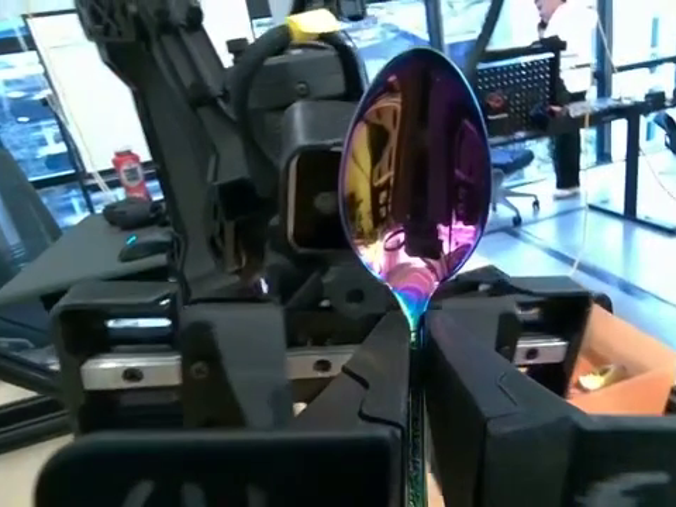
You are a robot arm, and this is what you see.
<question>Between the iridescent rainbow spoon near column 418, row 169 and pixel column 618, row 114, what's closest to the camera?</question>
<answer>iridescent rainbow spoon near column 418, row 169</answer>
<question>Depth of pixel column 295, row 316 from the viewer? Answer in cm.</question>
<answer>16.5</answer>
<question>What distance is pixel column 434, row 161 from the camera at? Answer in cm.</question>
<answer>10.6</answer>
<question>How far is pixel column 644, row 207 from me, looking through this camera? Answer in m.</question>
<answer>2.971</answer>
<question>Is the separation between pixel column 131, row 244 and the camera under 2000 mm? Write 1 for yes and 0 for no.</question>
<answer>1</answer>
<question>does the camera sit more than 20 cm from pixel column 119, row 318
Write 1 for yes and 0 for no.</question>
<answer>0</answer>
